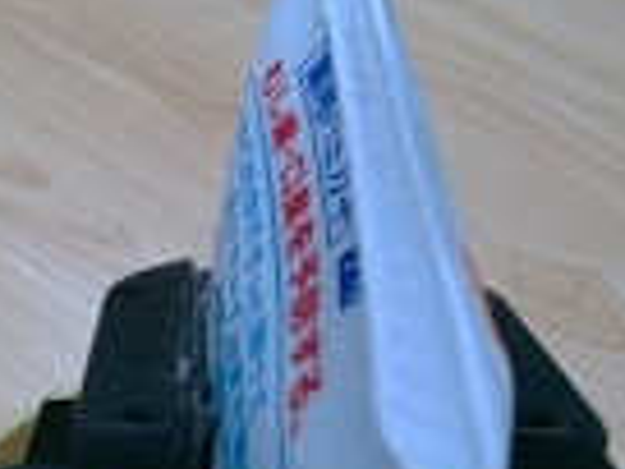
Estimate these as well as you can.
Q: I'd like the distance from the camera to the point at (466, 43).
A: It's roughly 35.1 cm from the lens.
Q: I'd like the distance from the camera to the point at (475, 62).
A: It's roughly 34.4 cm from the lens.
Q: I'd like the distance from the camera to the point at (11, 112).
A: It's roughly 31.3 cm from the lens.
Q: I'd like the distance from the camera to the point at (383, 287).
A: It's roughly 7.0 cm from the lens.
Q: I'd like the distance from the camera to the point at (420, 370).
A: It's roughly 6.6 cm from the lens.
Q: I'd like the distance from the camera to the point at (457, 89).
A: It's roughly 33.5 cm from the lens.
